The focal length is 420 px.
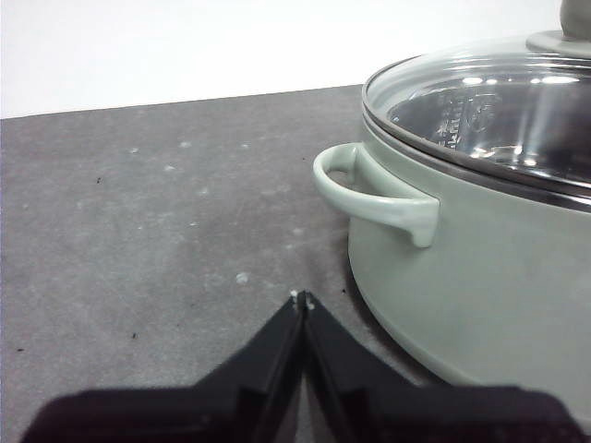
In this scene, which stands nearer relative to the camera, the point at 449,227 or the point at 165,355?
the point at 449,227

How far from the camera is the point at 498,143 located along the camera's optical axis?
0.334 m

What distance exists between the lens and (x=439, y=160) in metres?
0.173

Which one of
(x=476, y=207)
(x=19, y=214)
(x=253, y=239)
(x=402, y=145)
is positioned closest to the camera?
(x=476, y=207)

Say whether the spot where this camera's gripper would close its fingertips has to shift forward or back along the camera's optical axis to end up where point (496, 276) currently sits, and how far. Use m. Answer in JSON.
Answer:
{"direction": "forward", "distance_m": 0.037}

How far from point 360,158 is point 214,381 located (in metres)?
0.164

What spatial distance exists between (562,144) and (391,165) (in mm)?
213

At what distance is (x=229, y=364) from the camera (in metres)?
0.088

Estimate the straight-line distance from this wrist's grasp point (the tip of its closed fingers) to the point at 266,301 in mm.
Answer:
175

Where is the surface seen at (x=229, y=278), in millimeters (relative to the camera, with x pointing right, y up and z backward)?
(-57, -44, -325)

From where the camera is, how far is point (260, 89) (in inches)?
28.66

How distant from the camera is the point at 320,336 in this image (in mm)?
100

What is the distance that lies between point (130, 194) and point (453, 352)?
36.1cm

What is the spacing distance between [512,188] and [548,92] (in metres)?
0.220

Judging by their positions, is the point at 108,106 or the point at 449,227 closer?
the point at 449,227

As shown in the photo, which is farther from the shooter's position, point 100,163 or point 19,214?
point 100,163

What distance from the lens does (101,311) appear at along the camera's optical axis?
300mm

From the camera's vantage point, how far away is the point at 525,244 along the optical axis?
0.158 m

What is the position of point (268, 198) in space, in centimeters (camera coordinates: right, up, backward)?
(-3.5, 2.4, -42.4)

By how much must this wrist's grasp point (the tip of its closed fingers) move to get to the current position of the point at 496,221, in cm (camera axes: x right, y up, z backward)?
(7.4, 2.7, -2.8)

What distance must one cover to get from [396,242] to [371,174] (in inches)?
1.41

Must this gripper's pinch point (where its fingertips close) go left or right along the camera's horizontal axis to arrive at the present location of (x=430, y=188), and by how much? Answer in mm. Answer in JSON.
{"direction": "right", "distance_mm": 54}

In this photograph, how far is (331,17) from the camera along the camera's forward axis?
694 millimetres

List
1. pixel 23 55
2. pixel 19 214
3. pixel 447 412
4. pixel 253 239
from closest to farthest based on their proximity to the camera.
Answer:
pixel 447 412, pixel 253 239, pixel 19 214, pixel 23 55

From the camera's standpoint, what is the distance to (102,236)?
379 mm

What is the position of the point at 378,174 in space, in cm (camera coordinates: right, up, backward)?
(3.7, 2.3, -20.5)
